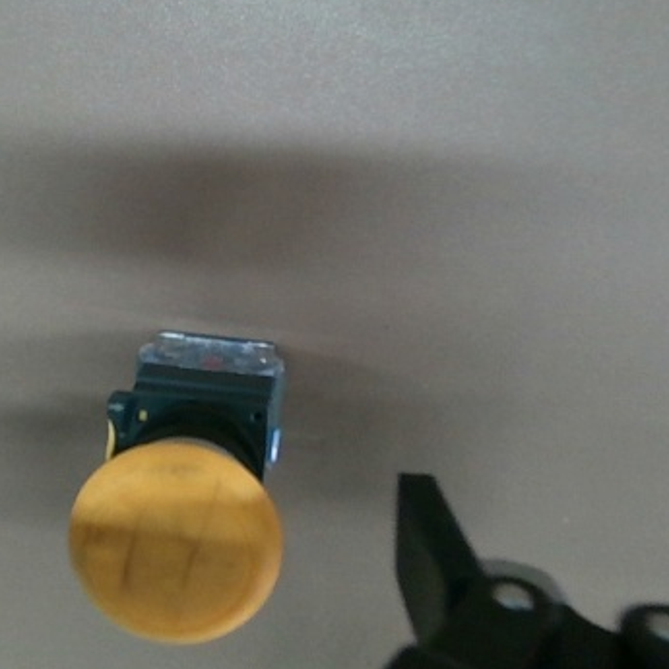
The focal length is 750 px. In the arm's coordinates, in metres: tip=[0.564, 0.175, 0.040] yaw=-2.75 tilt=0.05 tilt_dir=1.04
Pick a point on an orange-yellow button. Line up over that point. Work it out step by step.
Orange-yellow button: pixel (175, 541)
Where the gripper would land: (197, 497)
Gap right in the image ≈ -0.001 m
Gap up in the image ≈ 0.008 m (measured in the arm's xy plane; from this camera angle, the point appears below the landing spot)
Image right, in the arm's axes = (cos(yaw), sin(yaw)) = (cos(-2.75), sin(-2.75)) = (-0.924, -0.382)
Image up, in the arm's axes = (-sin(yaw), cos(yaw)) = (0.382, -0.924)
Move = gap right × image right + gap up × image up = -0.001 × (-0.924, -0.382) + 0.008 × (0.382, -0.924) = (0.004, -0.007) m
Goal = tip + move = (0.564, 0.175) + (0.004, -0.007) = (0.568, 0.168) m
Length of the move = √(0.004² + (-0.007)²) = 0.008 m
Already lined up (within 0.02 m)? 0.008 < 0.02, so yes
